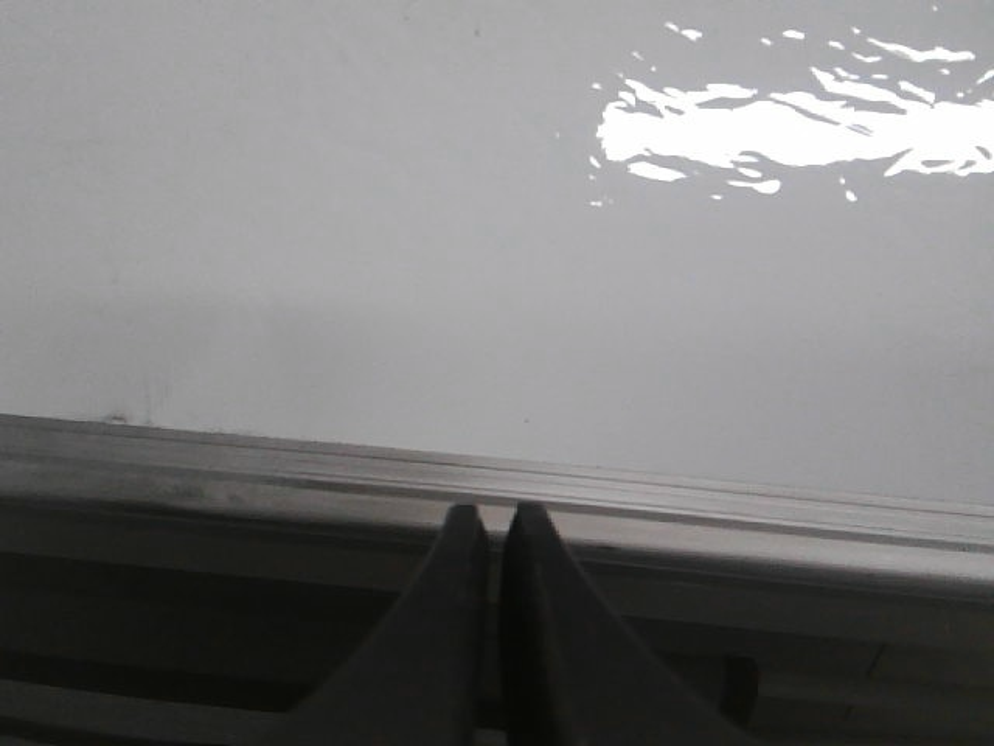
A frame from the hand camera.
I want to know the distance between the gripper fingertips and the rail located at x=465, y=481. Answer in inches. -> roughly 2.7 inches
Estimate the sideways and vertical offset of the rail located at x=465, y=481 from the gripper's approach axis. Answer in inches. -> 0.3 inches to the left, then 0.9 inches down
